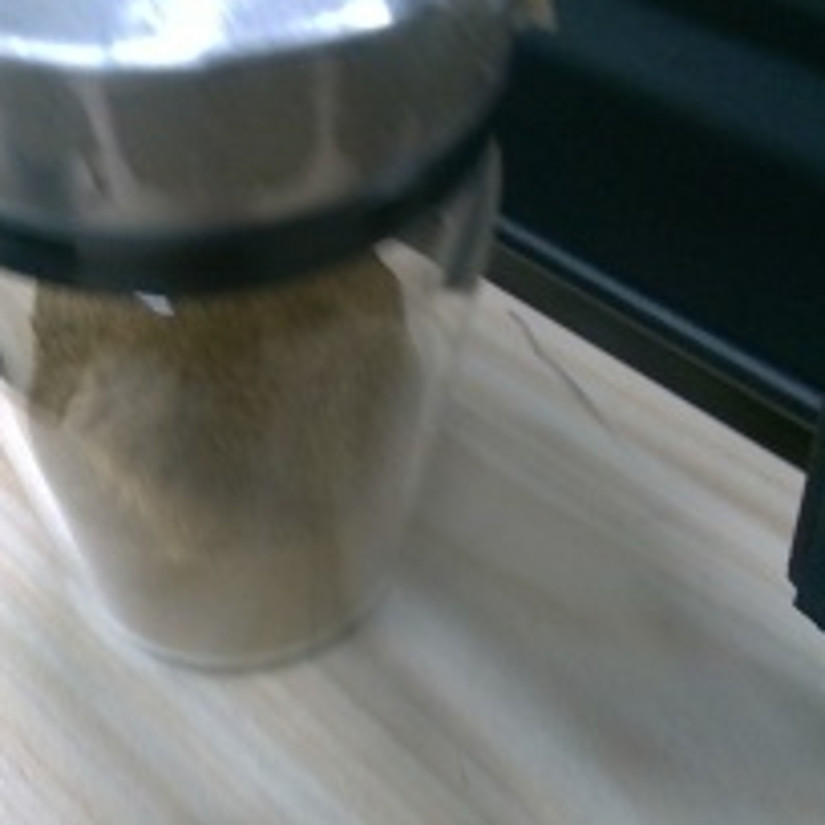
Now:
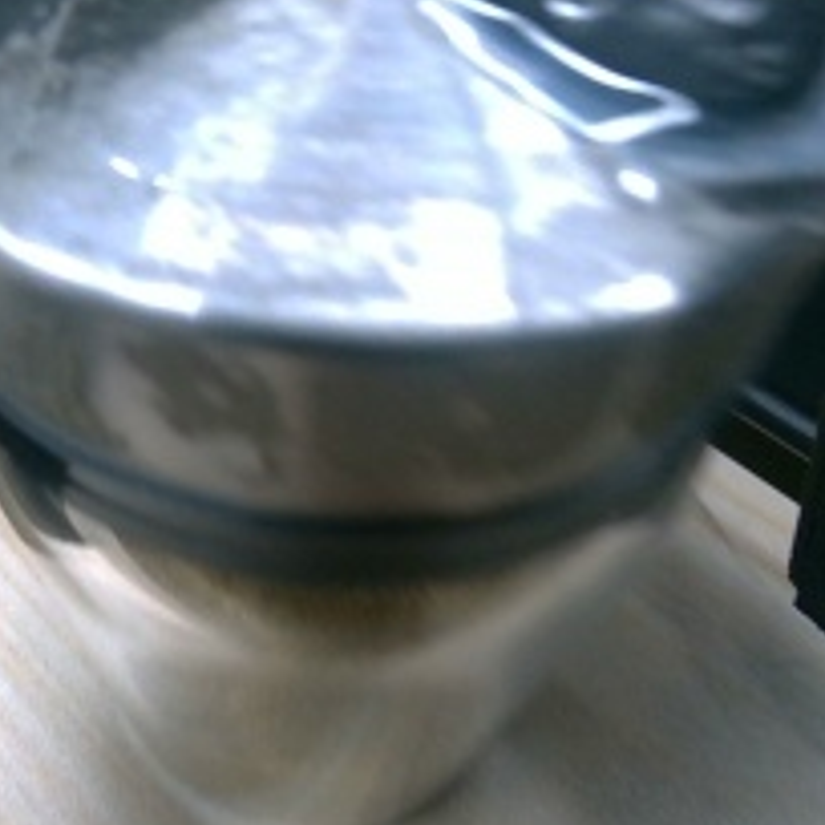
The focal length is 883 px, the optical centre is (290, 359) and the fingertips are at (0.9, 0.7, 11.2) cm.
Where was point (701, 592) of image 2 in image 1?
[580, 467]
